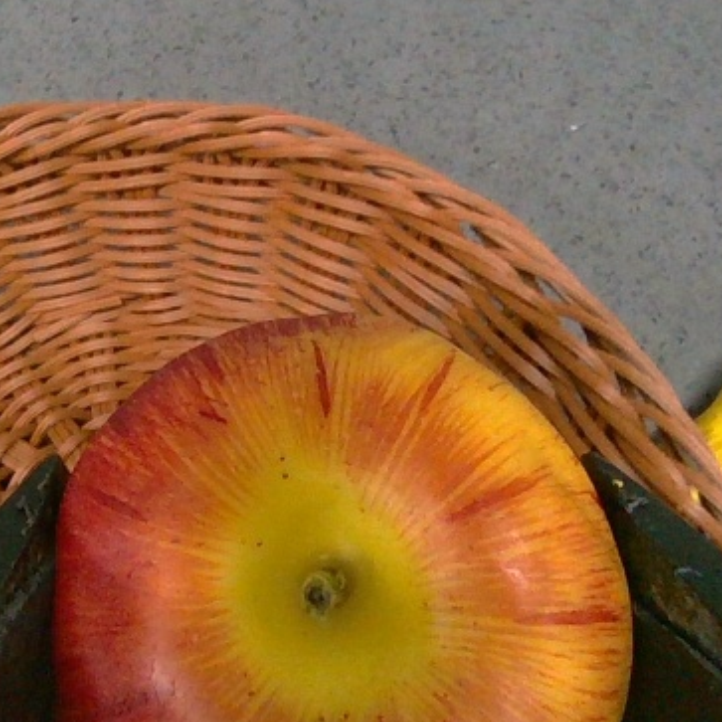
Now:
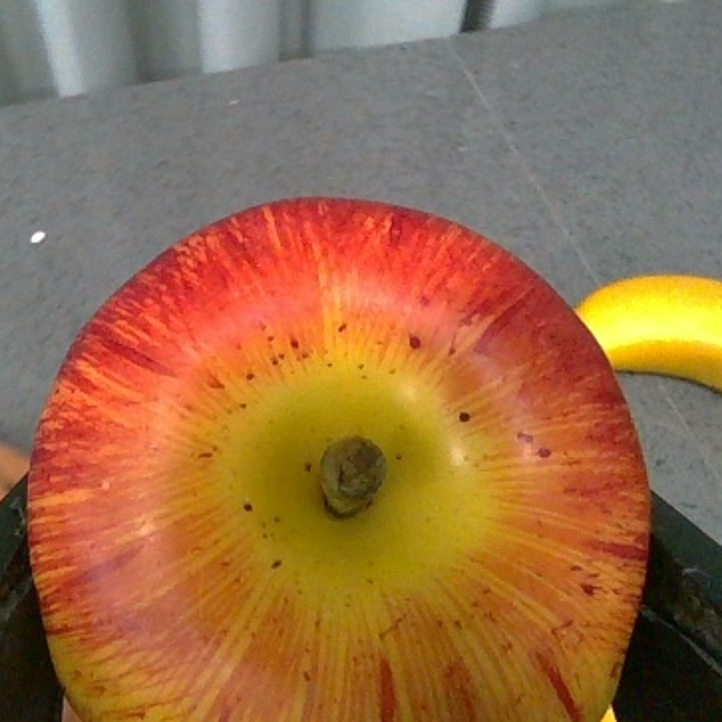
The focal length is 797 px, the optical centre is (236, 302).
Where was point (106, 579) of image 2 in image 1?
moved
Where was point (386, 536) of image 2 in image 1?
moved
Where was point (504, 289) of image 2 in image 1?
moved
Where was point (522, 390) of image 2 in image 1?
moved
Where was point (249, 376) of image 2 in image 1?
moved
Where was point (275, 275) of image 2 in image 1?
moved
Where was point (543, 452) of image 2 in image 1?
moved
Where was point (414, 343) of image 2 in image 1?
moved
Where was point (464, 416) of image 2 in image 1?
moved
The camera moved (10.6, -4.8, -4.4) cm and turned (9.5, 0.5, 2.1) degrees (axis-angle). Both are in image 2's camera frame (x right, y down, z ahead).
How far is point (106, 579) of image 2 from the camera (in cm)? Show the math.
Same point in image 1: it moved, so can't triangulate
Estimated depth ≈ 7.2 cm
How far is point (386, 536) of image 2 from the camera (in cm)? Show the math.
Same point in image 1: it moved, so can't triangulate
Estimated depth ≈ 7.3 cm
